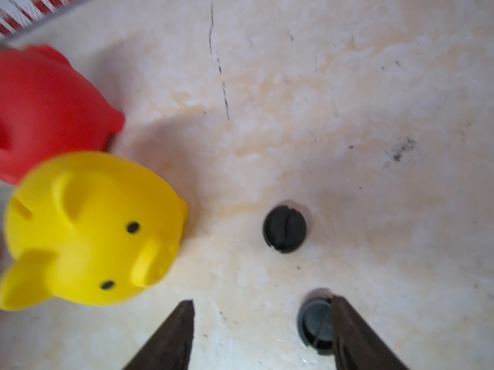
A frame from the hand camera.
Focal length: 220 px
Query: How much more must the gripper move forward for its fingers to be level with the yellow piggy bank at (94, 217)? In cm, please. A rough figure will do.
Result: Approx. 5cm
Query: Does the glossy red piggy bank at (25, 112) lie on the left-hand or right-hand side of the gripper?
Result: Left
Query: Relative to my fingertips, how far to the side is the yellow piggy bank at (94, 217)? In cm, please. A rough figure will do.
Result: Left by 10cm
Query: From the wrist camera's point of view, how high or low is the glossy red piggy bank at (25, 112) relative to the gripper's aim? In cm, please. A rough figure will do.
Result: Up by 6cm
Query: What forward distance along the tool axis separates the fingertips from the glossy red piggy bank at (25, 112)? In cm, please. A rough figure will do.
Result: Approx. 13cm
